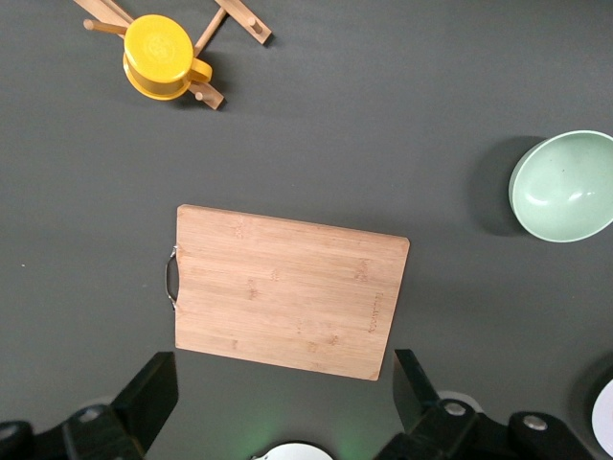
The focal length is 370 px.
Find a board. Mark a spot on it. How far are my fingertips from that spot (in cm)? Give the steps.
Where the fingertips would meet: at (286, 374), depth ≈ 16.4 cm
Board: at (288, 292), depth ≈ 55.4 cm
Ahead = object depth - fingertip depth = 55.4 - 16.4 = 39.0 cm
Right of the fingertips ≈ -2.0 cm
Down from the fingertips ≈ 2.5 cm
Distance = sqrt(ahead^2 + right^2 + down^2) = sqrt(39.0^2 + (-2.0)^2 + 2.5^2) = 39.1 cm
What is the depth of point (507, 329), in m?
0.556
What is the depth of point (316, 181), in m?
0.513
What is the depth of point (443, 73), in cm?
46.1
